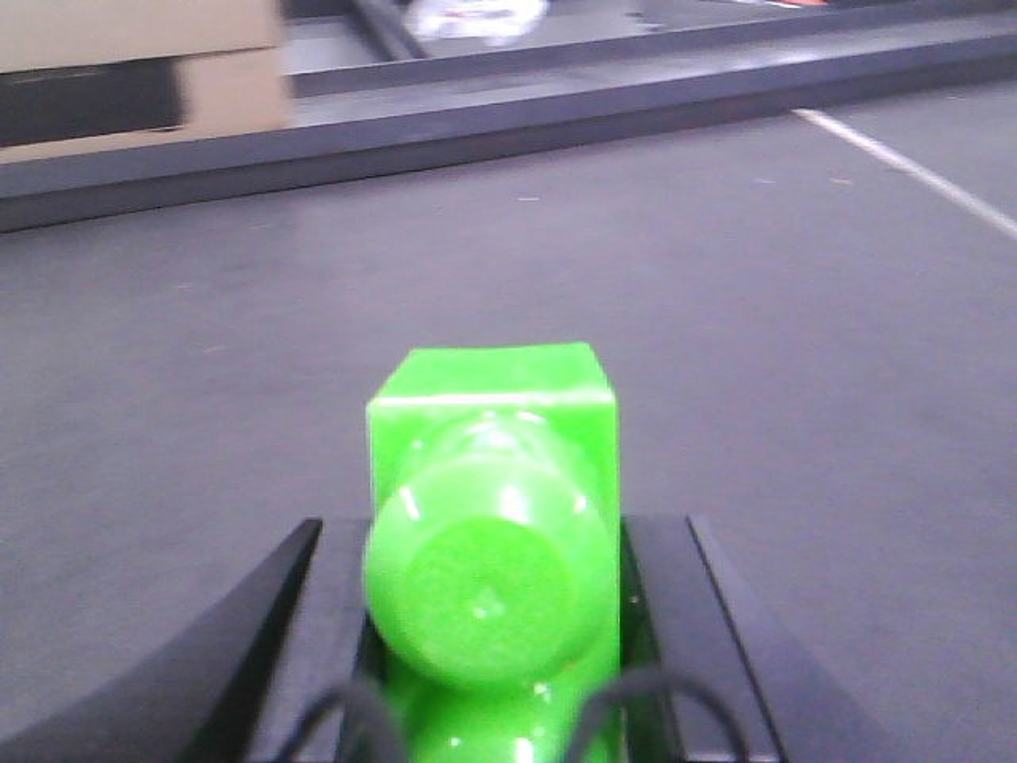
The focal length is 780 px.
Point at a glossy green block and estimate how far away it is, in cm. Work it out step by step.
Location: (493, 555)
Opposite edges: (366, 553), (617, 553)
Apparent size = 617 − 366 = 251 px
True size ≈ 3.0 cm
Distance = focal length × true size ÷ apparent size = 780 × 3.0 ÷ 251 = 9.3 cm
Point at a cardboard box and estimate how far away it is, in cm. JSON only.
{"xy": [43, 32], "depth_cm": 80.9}
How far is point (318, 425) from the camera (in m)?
0.641
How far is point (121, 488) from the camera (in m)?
0.585
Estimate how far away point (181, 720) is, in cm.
7.3
